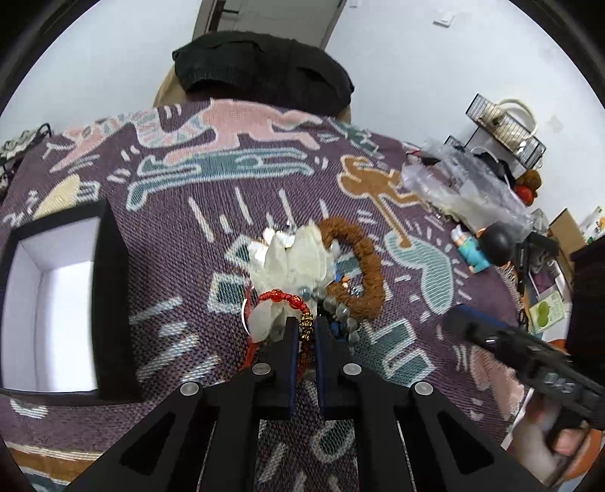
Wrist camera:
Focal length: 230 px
the depth at pixel (409, 208)? Report lengths in mm. Format: JSON
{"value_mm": 317}
what is distance of pixel (433, 138) to the camera
Report lengths in mm. Format: JSON
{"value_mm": 757}
Tell me the distance between the camera and pixel (494, 178). Report lengths in mm. Format: JSON
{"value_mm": 312}
Depth of pixel (268, 181) from the viewer? Report lengths in mm. Format: JSON
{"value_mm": 248}
What's the spatial distance between pixel (433, 138) and pixel (409, 208)? Report lengths in mm. Format: JSON
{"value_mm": 727}
Depth of pixel (259, 187) from the viewer? Report lengths in mm. Format: JSON
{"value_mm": 238}
How far does pixel (268, 181) sit from pixel (368, 228)? Report lengths in mm. Format: JSON
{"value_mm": 125}
